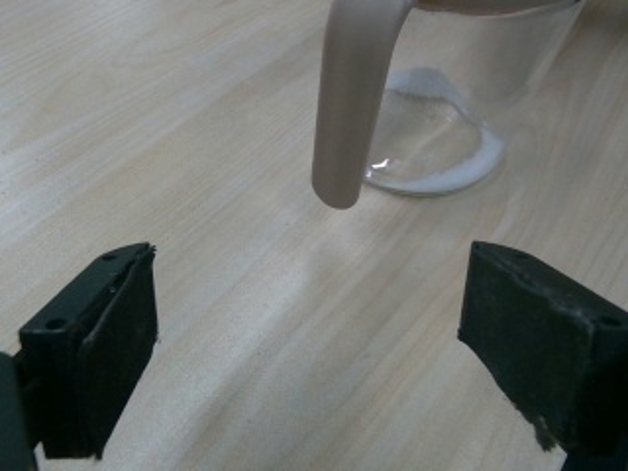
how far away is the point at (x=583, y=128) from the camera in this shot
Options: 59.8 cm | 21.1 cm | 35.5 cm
21.1 cm
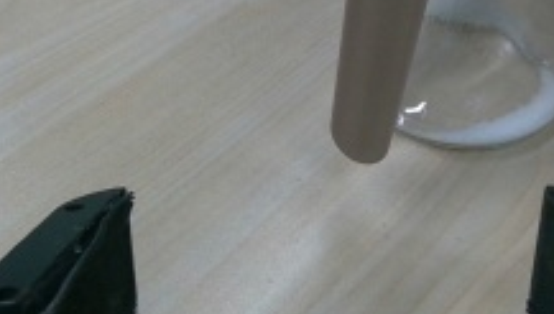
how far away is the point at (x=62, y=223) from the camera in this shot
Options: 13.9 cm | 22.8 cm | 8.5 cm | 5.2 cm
8.5 cm
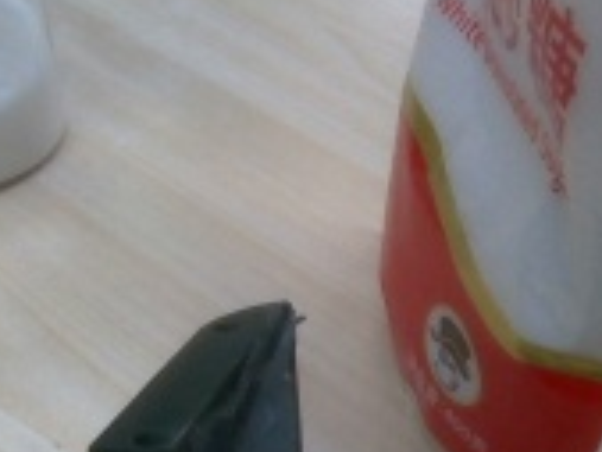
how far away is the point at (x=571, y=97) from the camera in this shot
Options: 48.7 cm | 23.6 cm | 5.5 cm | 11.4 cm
11.4 cm
